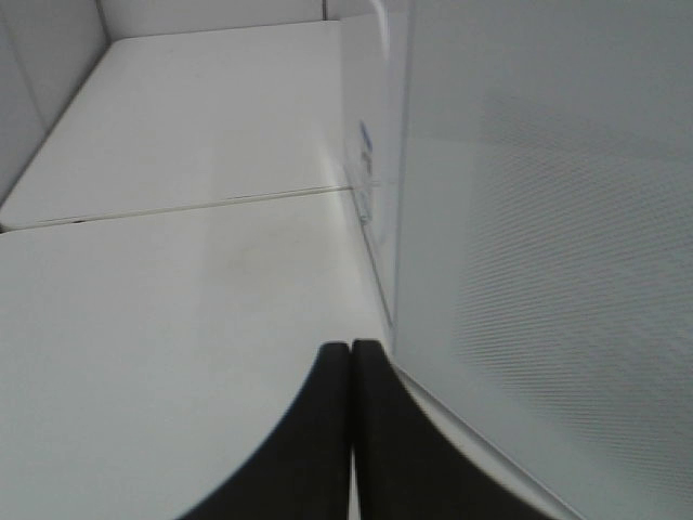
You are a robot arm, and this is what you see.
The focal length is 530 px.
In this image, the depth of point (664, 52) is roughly 14.9 centimeters.
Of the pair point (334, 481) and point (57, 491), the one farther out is point (57, 491).
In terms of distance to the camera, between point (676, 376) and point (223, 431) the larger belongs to point (223, 431).
